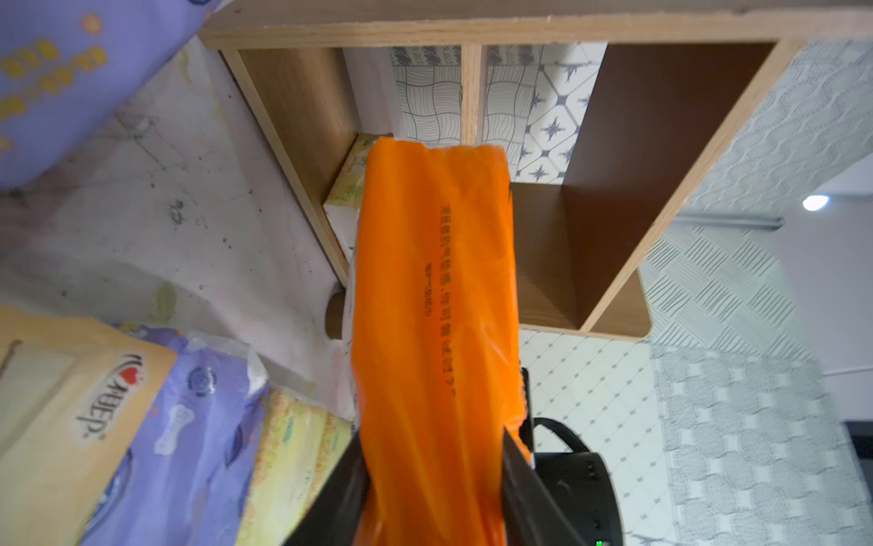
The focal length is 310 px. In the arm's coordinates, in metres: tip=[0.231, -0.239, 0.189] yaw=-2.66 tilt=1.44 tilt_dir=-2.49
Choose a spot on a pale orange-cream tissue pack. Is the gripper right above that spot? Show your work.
Pale orange-cream tissue pack: at (83, 378)
Spot straight below the gripper: (102, 403)
Offset right in the picture ~ -0.002 m
Offset up in the picture ~ 0.013 m
Picture right, in the arm's axes = (cos(yaw), sin(yaw)) = (cos(-2.66), sin(-2.66)) = (-0.886, -0.463)
Picture up, in the arm's axes = (-sin(yaw), cos(yaw)) = (0.463, -0.886)
Move = offset right * picture right + offset up * picture up = -0.002 * (-0.886, -0.463) + 0.013 * (0.463, -0.886) = (0.008, -0.011) m
New position = tip + move = (0.231, -0.239) + (0.008, -0.011) = (0.239, -0.250) m
Length of the move = sqrt(0.008**2 + (-0.011)**2) = 0.014 m
Lined up (within 0.02 m)? 0.014 < 0.02, so yes
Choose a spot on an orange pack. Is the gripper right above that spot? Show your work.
Orange pack: at (434, 332)
Spot straight below the gripper: (102, 403)
Offset right in the picture ~ 0.000 m
Offset up in the picture ~ 0.035 m
Picture right, in the arm's axes = (cos(yaw), sin(yaw)) = (cos(-2.66), sin(-2.66)) = (-0.886, -0.463)
Picture up, in the arm's axes = (-sin(yaw), cos(yaw)) = (0.463, -0.886)
Move = offset right * picture right + offset up * picture up = 0.000 * (-0.886, -0.463) + 0.035 * (0.463, -0.886) = (0.016, -0.031) m
New position = tip + move = (0.231, -0.239) + (0.016, -0.031) = (0.247, -0.270) m
Length of the move = sqrt(0.016**2 + (-0.031)**2) = 0.035 m
Lined up (within 0.02 m)? 0.035 >= 0.02, so no
